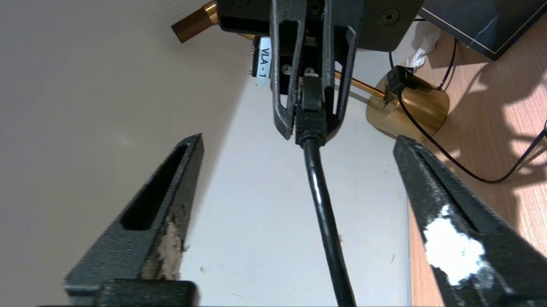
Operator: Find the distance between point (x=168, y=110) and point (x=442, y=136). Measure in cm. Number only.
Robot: 46.9
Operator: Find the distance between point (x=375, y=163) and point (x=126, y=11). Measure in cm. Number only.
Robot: 51.4
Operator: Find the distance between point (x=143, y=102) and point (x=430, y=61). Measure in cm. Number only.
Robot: 57.0
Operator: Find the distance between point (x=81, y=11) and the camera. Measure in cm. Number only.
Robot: 44.7
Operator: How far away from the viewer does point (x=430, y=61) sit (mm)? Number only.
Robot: 607
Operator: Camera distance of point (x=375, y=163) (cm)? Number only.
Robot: 54.6
